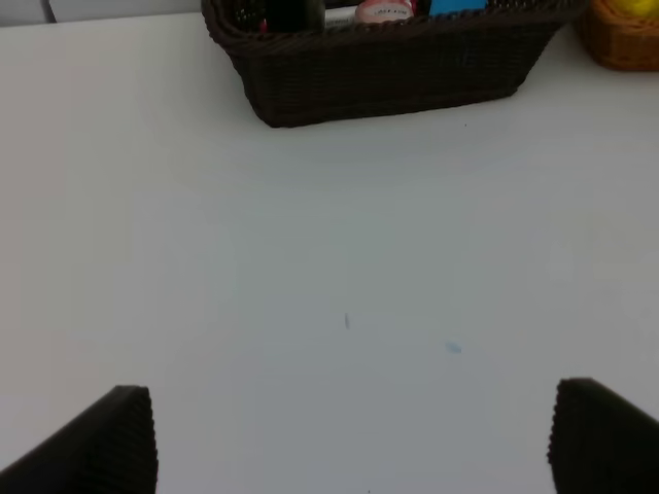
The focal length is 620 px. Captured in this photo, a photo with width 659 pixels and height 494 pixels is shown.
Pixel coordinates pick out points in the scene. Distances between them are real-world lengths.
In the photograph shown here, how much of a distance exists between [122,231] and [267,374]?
15.7 centimetres

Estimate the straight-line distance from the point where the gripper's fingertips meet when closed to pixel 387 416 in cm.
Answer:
25.5

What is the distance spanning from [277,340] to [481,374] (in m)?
0.129

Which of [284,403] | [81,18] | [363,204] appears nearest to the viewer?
[284,403]

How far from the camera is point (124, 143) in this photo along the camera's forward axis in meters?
0.505

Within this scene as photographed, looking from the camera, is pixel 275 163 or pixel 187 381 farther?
pixel 275 163

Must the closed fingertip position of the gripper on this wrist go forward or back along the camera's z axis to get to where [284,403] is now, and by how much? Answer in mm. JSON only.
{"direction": "forward", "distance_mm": 248}

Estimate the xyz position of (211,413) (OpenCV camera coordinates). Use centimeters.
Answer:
(-7.2, 9.5, 36.7)

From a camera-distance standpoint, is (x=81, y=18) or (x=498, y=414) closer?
(x=498, y=414)

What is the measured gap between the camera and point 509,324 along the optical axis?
41.0cm

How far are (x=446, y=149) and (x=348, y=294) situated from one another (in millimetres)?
165

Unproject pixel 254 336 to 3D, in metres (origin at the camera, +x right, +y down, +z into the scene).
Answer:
(-0.051, 0.054, 0.399)

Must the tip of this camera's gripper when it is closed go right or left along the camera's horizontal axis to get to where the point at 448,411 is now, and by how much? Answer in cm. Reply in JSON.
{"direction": "right", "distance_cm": 6.4}

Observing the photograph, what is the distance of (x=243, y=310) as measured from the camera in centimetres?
41.0

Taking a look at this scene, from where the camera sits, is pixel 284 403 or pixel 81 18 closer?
pixel 284 403

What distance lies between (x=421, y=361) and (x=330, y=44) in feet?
0.748

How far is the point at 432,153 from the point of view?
1.659 ft

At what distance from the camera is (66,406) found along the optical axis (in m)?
0.368

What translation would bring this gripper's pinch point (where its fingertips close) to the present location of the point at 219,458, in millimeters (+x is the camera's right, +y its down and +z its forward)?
(-68, 86, 227)

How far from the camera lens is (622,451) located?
0.096 meters

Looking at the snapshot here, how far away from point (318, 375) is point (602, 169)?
0.948 feet

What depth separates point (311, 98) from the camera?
49.5 cm

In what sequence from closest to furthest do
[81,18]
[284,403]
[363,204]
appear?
[284,403]
[363,204]
[81,18]

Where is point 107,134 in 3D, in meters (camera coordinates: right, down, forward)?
(-0.184, -0.095, 0.510)

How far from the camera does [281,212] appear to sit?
463mm

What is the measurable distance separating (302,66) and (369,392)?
242 mm

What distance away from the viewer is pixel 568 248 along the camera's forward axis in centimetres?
45.0
